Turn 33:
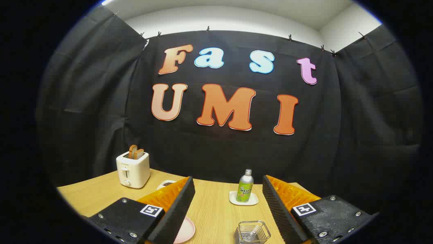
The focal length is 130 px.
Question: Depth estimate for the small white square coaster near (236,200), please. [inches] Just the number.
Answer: 20.4

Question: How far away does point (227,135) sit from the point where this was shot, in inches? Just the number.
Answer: 34.5

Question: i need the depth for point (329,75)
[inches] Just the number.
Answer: 31.1

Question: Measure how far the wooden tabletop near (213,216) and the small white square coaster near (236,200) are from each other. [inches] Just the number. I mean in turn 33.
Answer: 6.5

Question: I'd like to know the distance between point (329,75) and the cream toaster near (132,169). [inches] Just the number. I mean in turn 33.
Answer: 61.3

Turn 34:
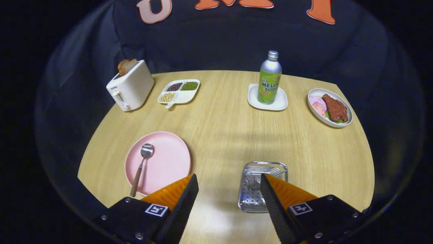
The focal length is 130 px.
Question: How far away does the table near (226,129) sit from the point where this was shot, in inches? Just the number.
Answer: 15.2

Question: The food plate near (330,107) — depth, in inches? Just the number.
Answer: 13.4

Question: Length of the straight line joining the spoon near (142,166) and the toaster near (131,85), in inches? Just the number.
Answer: 13.6

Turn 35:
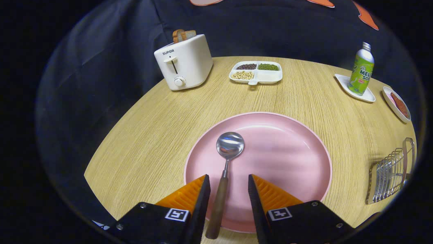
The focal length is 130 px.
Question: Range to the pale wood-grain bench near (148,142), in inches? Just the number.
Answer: 11.2

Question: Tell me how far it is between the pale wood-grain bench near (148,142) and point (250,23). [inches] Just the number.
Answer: 28.1

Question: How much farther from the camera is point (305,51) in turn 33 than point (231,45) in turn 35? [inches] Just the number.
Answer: 8.5

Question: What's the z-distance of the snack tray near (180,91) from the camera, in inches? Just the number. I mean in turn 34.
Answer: 20.5

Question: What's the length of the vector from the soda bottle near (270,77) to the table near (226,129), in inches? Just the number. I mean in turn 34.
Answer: 8.5

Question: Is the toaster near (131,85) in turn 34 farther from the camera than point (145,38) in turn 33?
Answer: No

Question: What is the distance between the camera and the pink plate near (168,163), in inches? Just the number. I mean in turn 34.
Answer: 12.8

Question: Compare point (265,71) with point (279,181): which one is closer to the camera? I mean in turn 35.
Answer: point (279,181)

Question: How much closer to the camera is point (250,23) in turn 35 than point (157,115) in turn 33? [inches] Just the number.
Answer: 19.0

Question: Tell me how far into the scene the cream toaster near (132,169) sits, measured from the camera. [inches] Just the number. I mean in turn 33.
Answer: 18.7

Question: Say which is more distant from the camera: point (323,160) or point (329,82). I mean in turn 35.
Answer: point (329,82)

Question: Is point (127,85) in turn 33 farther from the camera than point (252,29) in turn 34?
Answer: Yes

